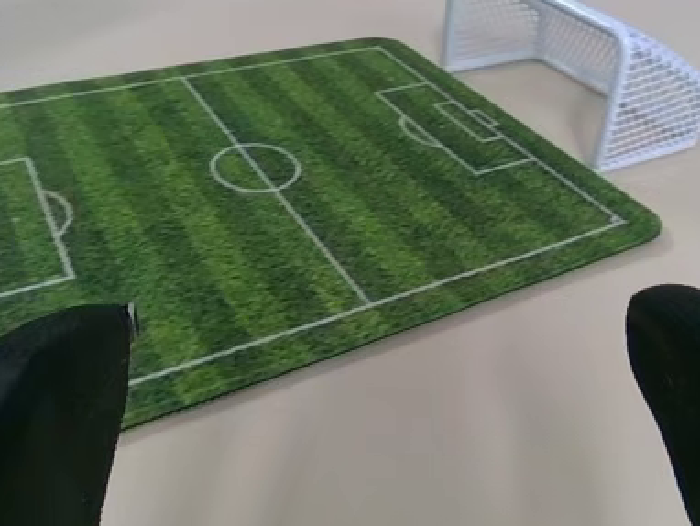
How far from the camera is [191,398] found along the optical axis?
18.2 cm

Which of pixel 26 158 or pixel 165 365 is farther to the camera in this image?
pixel 26 158

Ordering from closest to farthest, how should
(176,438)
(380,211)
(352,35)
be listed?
1. (176,438)
2. (380,211)
3. (352,35)

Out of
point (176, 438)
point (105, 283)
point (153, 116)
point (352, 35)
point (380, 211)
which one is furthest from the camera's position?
point (352, 35)

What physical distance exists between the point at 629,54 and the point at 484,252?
3.59 inches

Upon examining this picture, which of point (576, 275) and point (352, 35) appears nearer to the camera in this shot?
point (576, 275)

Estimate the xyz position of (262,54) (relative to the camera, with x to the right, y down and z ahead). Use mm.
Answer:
(-43, -104, 359)

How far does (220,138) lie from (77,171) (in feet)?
0.186

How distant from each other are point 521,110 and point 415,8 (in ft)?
0.451

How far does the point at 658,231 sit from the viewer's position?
0.824 feet

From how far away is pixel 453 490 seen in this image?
0.530ft

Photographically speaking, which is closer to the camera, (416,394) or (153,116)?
(416,394)

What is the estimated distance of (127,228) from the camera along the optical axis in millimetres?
238

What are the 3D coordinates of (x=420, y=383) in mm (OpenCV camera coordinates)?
(19, 32, 189)

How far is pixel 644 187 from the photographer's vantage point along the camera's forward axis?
27.9 centimetres

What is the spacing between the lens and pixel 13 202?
24.6 centimetres

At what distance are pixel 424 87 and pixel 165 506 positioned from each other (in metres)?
0.237

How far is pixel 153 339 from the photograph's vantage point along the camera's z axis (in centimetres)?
19.8

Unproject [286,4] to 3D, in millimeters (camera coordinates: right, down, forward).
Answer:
(-37, -150, 420)

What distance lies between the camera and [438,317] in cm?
21.0

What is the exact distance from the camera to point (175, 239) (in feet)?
0.771

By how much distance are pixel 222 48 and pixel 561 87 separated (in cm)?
17.0

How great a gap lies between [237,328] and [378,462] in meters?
0.059
